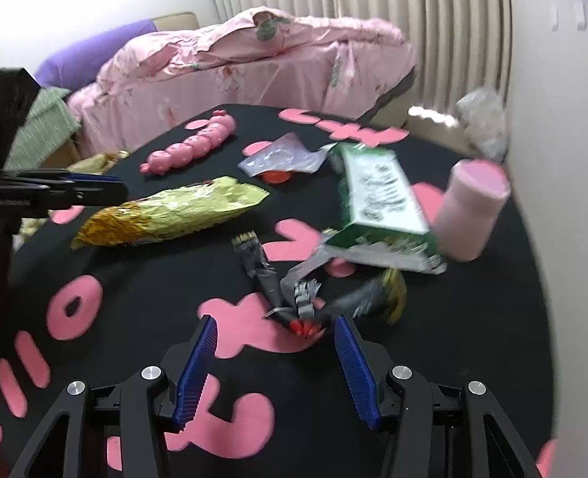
From the viewpoint of this photo, the spot at pixel (x=325, y=41) is 536 mm away.
From the viewpoint of this photo, the spot at pixel (x=330, y=398) is 120 mm away.
From the viewpoint of this photo, the spot at pixel (x=136, y=81) is 717 mm away.
From the viewpoint of this photo, the spot at pixel (x=457, y=134) is 1541 mm away.
From the viewpoint of this photo, the spot at pixel (x=288, y=463) is 94 mm away.
